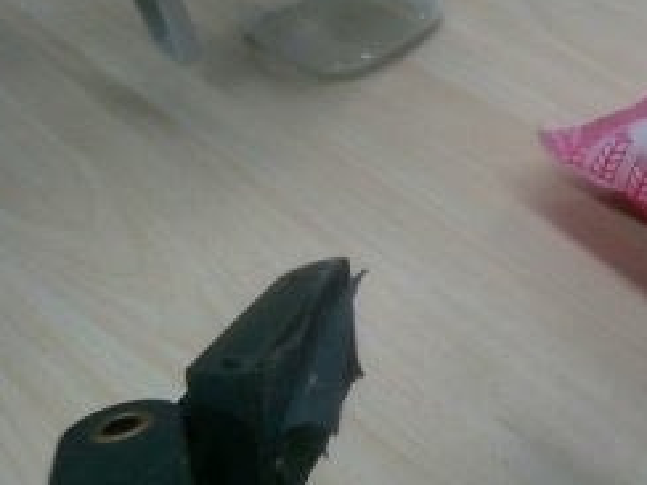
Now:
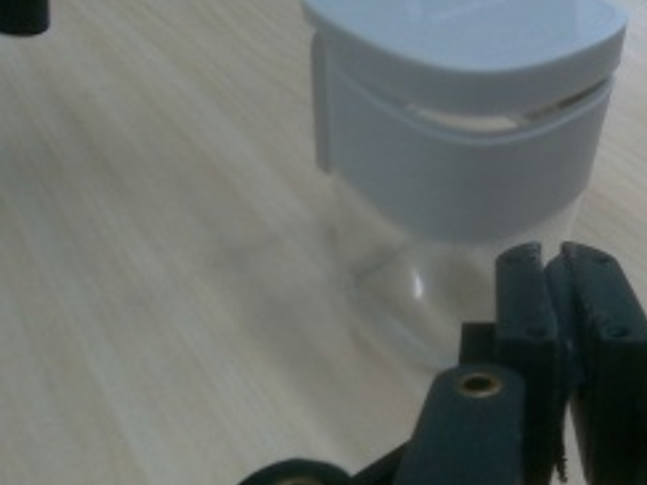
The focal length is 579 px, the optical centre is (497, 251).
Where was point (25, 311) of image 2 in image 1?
[73, 72]
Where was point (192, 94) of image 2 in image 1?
out of view
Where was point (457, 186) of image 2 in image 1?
out of view
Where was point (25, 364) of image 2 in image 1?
[91, 103]
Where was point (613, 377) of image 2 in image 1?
on the gripper
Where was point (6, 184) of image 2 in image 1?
out of view
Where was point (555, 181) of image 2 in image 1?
out of view
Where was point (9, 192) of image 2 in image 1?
out of view
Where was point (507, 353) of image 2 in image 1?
on the gripper
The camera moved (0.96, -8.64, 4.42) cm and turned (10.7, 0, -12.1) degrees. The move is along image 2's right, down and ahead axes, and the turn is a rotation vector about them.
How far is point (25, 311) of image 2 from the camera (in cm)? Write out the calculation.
In image 1: (73, 72)
Lens distortion: small
With the camera's turn undone = (73, 72) rotated by (-10.7, 0, 12.1) degrees = (128, 105)
Disparity in y = 105 - 311 = -206 px
Pixels from centre = 105 - 251 = -146 px
Depth = (focal length * move down - pixels from centre * move ahead) / disparity = (579 * (-8.64) - (-146) * 4.42) / (-206) = (-5002.56 - (-645.32)) / (-206) = -4357.24 / (-206) = 21.2 cm
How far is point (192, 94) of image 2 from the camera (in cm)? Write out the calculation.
In image 1: out of view, so can't triangulate
Estimated depth: about 31.6 cm
